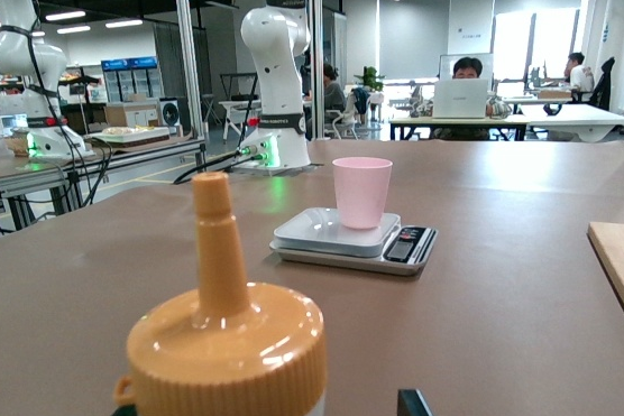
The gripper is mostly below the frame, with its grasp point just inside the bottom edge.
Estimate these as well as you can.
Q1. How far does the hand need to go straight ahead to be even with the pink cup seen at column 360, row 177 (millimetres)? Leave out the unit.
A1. 381

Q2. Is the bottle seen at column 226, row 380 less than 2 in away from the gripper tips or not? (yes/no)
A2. no

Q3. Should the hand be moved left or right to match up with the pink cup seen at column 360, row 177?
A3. right

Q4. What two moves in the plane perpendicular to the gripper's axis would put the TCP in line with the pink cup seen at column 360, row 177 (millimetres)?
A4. 76 to the right / 95 up

